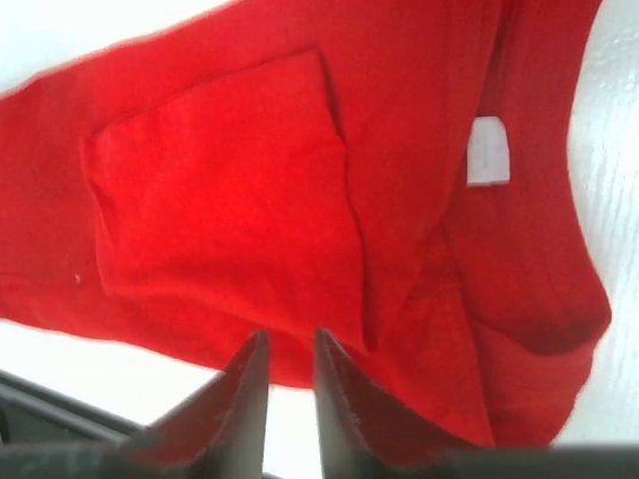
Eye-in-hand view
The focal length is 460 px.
**Question:** Estimate how far from the lens point (292,304) is. (Unit: cm) Round it.
**Answer:** Approx. 23 cm

**Question:** How far would I have to move to get from point (37,113) to point (41,399) in a straight line, in cm? Round it.
**Answer:** Approx. 27 cm

**Question:** I want to know how far point (41,399) is from the camera. (Unit: cm) Round it.
**Answer:** Approx. 42 cm

**Question:** Give an estimate of the distance between point (108,333) and point (392,20). (Unit: cm) Round it.
**Answer:** Approx. 28 cm

**Question:** Hey, which is nearer the camera, point (579,214) or point (37,113)?
**Answer:** Point (579,214)

